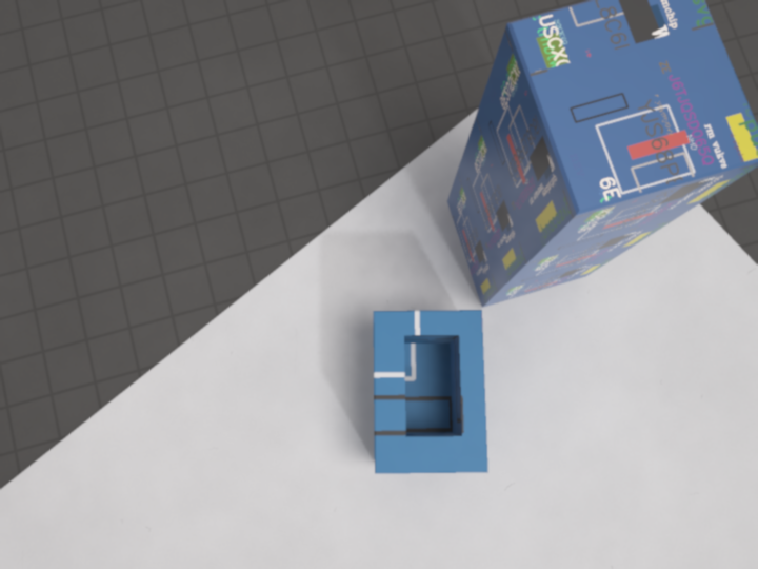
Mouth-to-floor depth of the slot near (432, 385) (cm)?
3.3 cm
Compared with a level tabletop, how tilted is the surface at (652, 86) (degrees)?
0°
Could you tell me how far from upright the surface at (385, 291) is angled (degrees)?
90°
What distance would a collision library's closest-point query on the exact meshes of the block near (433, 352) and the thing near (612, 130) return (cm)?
1.1 cm
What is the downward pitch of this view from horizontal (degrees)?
80°
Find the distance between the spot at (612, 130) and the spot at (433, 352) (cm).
15.0 cm
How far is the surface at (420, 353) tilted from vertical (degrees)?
90°
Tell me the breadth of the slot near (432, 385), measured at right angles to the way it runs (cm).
2.1 cm
